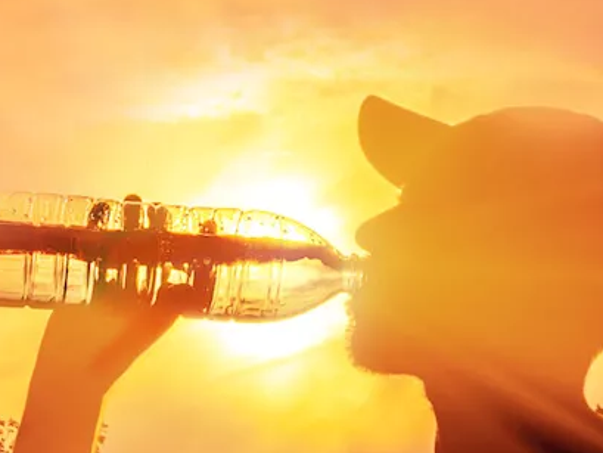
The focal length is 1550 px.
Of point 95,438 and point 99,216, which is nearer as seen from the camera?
point 95,438

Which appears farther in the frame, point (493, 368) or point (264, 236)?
point (264, 236)

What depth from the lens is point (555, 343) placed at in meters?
1.80

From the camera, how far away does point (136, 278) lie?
2.66 metres

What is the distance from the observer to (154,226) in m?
2.85

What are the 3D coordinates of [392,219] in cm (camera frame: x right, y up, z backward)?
(11, 1, -189)

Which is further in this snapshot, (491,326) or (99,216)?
(99,216)

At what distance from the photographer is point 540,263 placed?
1805mm

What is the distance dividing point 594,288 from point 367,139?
1.17 ft

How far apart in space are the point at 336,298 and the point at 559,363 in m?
0.40

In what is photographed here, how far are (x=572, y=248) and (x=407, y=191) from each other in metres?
0.22

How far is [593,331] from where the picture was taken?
6.00 ft

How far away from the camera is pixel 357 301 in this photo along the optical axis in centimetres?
190

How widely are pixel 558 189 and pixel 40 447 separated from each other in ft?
2.29

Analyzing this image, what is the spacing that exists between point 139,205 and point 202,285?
18.7 inches

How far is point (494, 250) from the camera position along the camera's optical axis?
1808mm

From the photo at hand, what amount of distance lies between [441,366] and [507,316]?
10 centimetres

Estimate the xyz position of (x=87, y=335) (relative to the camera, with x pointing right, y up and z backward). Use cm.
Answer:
(-27, -14, -196)

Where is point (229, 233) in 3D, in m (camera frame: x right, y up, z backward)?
(-0.16, -0.02, -3.48)

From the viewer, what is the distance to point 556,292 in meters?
1.80

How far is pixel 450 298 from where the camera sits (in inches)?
71.1
